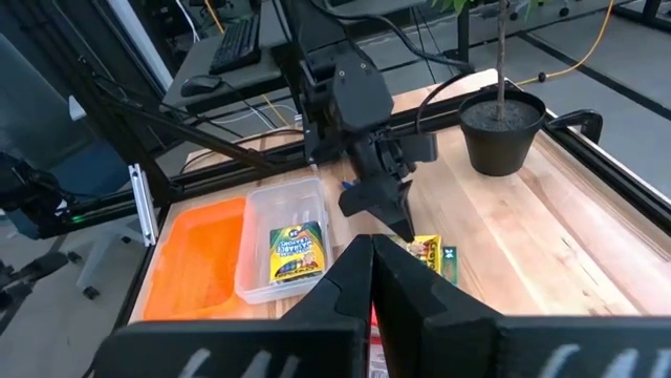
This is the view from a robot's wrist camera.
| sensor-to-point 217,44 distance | 1.26m |
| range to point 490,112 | 0.54m |
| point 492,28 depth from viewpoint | 3.06m |
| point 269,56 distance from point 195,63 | 0.28m |
